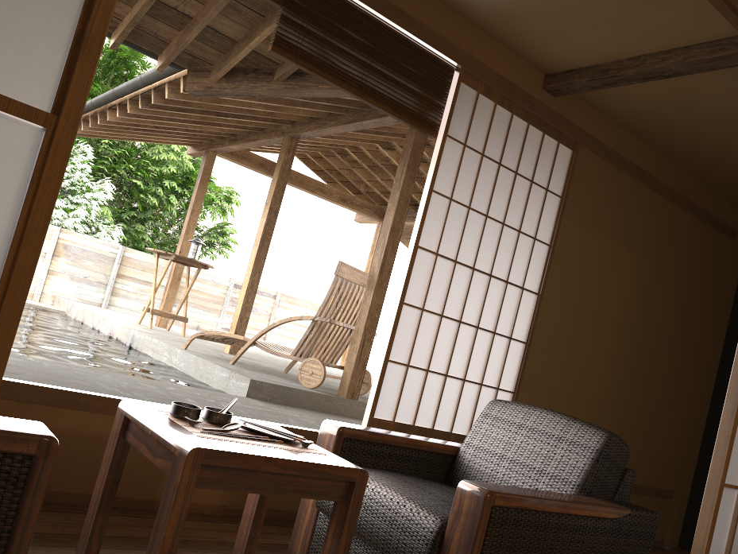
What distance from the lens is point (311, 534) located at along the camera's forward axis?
2.49 m

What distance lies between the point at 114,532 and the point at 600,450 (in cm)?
170

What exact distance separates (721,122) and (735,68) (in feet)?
2.04

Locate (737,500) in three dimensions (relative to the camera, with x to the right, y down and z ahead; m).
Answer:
(1.12, 0.68, 2.09)

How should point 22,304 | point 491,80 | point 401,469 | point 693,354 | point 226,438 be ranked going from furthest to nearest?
point 693,354 > point 491,80 > point 401,469 > point 226,438 > point 22,304

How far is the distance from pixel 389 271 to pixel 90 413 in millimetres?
2394

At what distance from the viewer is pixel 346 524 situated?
1897mm

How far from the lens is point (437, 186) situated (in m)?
8.38

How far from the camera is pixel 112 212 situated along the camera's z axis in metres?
17.8

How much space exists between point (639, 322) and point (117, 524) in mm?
3417

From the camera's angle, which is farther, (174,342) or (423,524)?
(174,342)

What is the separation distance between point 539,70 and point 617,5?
804 mm

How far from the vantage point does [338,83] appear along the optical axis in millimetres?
3172

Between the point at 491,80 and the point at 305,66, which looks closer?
the point at 305,66

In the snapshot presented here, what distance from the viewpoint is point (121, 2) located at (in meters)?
3.96

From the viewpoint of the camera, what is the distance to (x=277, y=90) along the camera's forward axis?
14.3 ft

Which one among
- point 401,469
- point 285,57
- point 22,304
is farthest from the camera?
point 285,57

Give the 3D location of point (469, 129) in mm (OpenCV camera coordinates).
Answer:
(507, -742, 3578)

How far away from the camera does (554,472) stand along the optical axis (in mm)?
2481

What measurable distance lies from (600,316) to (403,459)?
6.92 ft

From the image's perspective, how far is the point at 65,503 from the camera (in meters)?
2.55

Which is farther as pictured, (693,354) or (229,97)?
(693,354)

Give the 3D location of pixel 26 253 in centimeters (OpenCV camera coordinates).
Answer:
(-44, -3, 91)
